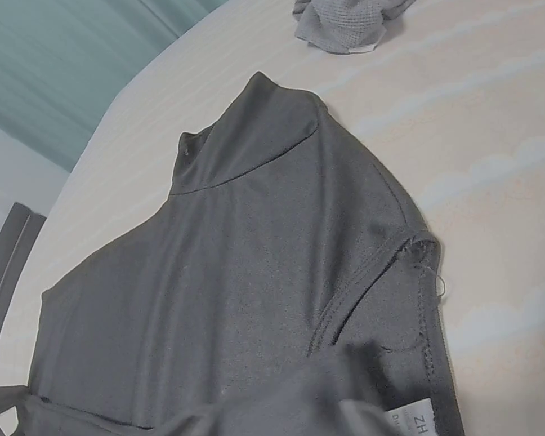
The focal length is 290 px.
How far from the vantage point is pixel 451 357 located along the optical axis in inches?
4.14

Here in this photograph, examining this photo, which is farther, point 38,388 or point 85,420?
point 38,388

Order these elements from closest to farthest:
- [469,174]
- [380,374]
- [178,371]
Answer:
[380,374] < [469,174] < [178,371]

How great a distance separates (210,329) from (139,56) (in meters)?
1.787

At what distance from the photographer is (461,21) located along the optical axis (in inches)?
8.33

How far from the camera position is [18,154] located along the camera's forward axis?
1960mm

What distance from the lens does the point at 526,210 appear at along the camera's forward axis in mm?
116

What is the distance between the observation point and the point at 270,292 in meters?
0.175

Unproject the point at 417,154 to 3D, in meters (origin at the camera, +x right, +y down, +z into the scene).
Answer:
(0.089, -0.041, 0.170)

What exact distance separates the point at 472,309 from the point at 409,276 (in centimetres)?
3.4

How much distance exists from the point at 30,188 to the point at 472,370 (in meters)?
2.824

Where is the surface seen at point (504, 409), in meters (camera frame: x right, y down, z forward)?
(0.094, 0.073, 0.081)

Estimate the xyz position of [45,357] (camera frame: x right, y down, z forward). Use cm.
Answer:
(-35.4, 20.3, 34.6)

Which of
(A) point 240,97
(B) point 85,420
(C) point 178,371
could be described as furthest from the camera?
(A) point 240,97

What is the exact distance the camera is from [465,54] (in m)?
0.189

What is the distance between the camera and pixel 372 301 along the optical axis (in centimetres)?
13.9

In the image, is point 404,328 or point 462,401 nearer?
point 462,401

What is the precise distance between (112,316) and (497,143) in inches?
13.97

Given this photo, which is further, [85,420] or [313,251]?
[85,420]

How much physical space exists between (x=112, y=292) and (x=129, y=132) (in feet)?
1.592

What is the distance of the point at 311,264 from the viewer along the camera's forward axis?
16.7 cm

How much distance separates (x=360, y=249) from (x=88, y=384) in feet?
0.983

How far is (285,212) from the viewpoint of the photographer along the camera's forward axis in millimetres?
201
